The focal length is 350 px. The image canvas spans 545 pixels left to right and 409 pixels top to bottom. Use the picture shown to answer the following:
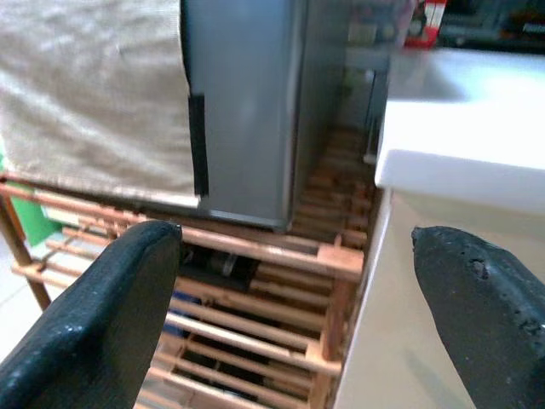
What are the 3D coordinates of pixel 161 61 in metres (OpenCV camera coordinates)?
(-0.104, -0.130, 0.325)

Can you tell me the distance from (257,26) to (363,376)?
0.410m

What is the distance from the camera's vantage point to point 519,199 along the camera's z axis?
0.235m

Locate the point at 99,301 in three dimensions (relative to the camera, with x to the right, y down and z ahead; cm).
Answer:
(-3.0, 1.8, 6.1)

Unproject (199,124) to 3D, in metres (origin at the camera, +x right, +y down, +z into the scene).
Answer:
(-0.074, -0.077, 0.353)

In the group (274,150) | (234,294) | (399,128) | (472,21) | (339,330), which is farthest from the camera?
(472,21)

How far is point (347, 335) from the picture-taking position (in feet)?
1.410

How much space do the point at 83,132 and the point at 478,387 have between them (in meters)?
0.435

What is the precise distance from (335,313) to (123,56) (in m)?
0.369

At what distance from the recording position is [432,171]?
9.75 inches

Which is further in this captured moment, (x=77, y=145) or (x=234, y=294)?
(x=234, y=294)

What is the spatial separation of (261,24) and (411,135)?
0.512ft

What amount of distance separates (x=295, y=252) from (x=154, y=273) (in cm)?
34.8

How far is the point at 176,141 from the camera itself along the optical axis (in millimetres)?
370

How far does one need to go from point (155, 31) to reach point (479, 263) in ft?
1.074

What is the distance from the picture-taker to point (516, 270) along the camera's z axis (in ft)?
0.224

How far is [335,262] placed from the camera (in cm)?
40.3

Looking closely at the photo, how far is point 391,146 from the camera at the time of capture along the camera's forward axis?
0.820 ft

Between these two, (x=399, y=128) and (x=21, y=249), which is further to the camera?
(x=21, y=249)

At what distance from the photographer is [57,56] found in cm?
35.6

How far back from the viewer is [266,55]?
1.001ft

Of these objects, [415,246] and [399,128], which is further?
[399,128]

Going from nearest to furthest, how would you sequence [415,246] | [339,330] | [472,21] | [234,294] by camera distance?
[415,246] < [339,330] < [234,294] < [472,21]
